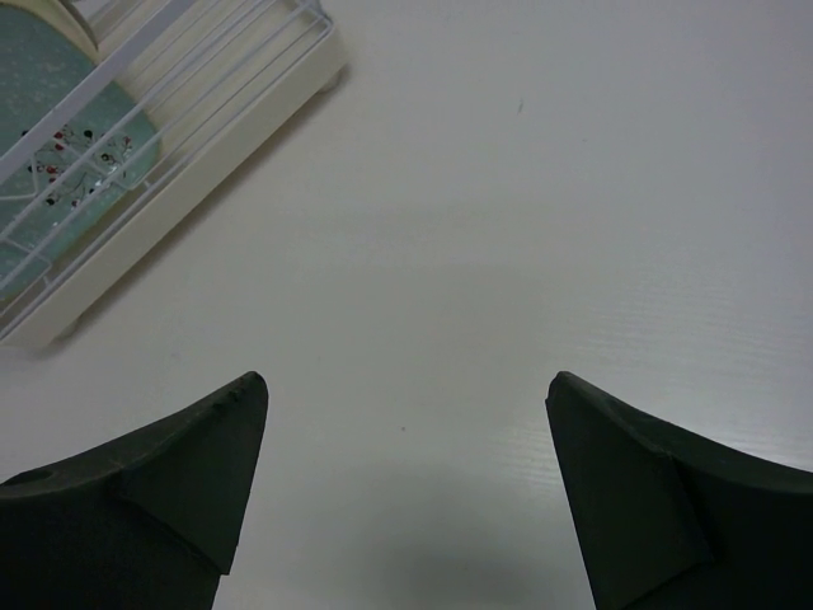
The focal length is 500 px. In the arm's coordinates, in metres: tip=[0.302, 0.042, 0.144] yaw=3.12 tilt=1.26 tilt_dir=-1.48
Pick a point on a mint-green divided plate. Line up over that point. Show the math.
Mint-green divided plate: pixel (43, 66)
Going straight down, the gripper lands at: (499, 449)
Error right in the image ≈ -0.260 m
Error up in the image ≈ 0.240 m
Image right, in the arm's axes = (cos(yaw), sin(yaw)) = (cos(3.12), sin(3.12)) = (-1.000, 0.022)
Image up, in the arm's axes = (-sin(yaw), cos(yaw)) = (-0.022, -1.000)
Move = error right × image right + error up × image up = -0.260 × (-1.000, 0.022) + 0.240 × (-0.022, -1.000) = (0.255, -0.246) m
Goal = tip + move = (0.302, 0.042) + (0.255, -0.246) = (0.557, -0.204) m
Length of the move = √(0.255² + (-0.246)²) = 0.354 m
Lined up before the move (within 0.02 m)? 0.354 ≥ 0.02, so no
